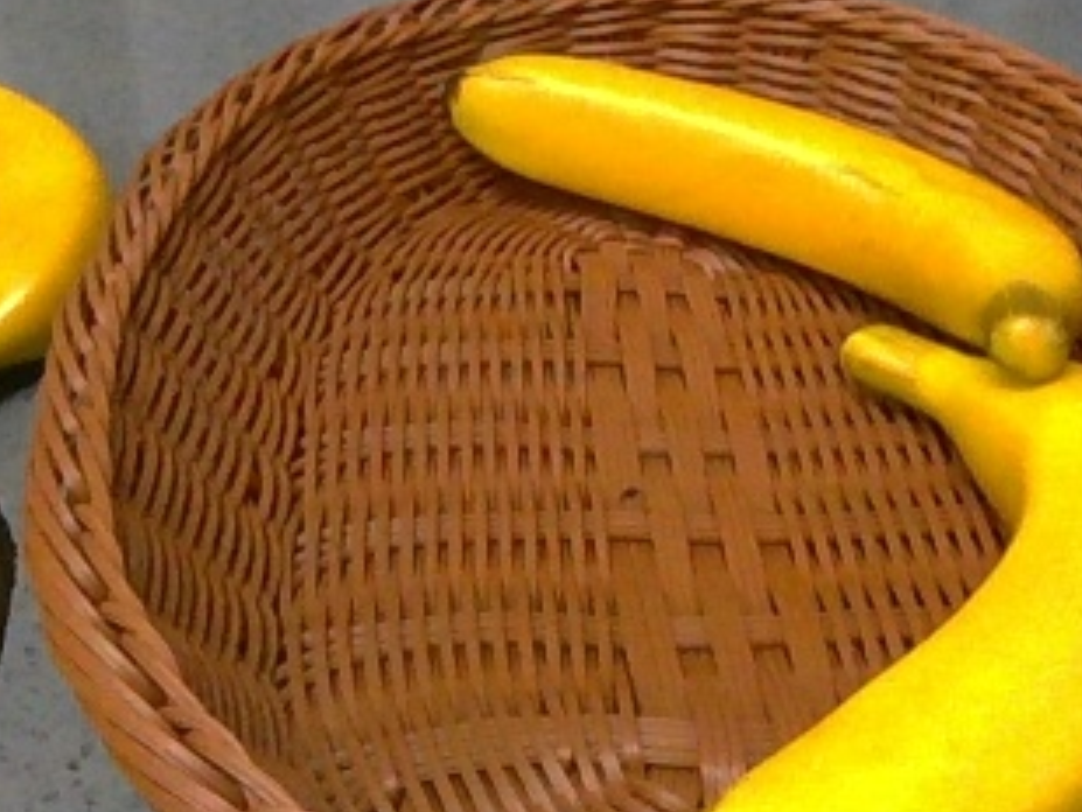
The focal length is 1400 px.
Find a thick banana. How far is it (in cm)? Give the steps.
Pixel: (849, 201)
Endpoints: (754, 242), (806, 112)
Size in the image = sqrt((806 - 754)^2 + (242 - 112)^2) = 140 px
Real size ≈ 3.8 cm
Distance = focal length * real size / size in the image = 1400 * 3.8 / 140 = 38.0 cm
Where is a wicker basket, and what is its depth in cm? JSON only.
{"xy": [467, 498], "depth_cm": 31.5}
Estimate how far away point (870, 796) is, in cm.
20.8
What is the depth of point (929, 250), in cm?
33.9
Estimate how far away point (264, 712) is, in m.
0.257
